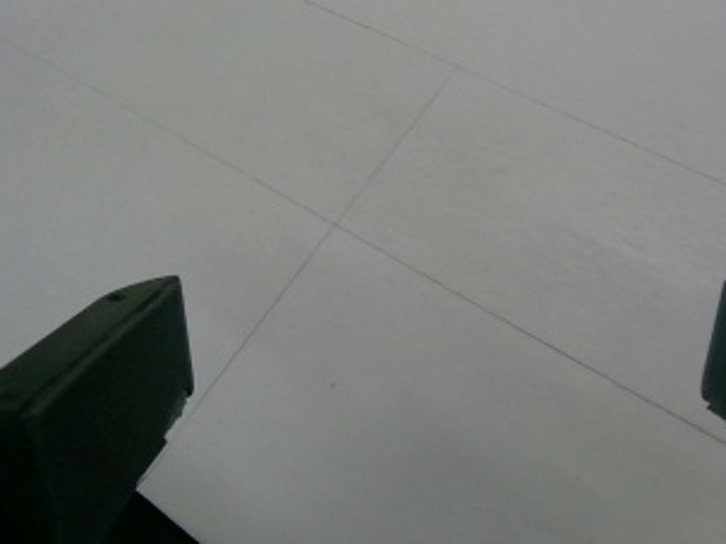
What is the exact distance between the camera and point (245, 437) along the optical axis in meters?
0.17

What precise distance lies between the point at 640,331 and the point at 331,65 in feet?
0.55

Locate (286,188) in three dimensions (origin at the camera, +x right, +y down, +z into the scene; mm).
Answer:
(-30, -33, 209)

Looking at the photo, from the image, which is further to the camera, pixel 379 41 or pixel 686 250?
pixel 379 41

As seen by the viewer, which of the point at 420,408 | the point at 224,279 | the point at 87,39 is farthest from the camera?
the point at 87,39

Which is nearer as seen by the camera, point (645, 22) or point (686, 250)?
point (686, 250)

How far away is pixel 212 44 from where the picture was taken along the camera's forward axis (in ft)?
0.80

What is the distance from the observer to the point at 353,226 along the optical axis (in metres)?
0.20

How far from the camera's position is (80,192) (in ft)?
0.71

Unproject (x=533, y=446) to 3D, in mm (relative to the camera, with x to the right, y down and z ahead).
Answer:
(54, 56, 162)

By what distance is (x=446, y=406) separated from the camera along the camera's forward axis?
170 millimetres

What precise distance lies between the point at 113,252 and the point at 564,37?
8.30 inches

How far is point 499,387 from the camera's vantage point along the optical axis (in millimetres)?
171

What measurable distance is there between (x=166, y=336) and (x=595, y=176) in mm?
173

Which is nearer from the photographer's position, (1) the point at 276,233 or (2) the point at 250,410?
(2) the point at 250,410

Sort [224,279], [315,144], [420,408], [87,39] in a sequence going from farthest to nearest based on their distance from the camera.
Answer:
1. [87,39]
2. [315,144]
3. [224,279]
4. [420,408]

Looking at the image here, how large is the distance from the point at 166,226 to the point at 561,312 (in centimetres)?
15.1

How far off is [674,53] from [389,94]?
0.417 feet

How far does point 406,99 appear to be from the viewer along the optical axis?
22.1 centimetres

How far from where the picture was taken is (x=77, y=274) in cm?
20.2

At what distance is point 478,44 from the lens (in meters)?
0.23

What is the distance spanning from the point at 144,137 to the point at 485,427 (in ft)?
0.59

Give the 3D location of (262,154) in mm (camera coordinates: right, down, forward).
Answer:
(-41, -48, 216)
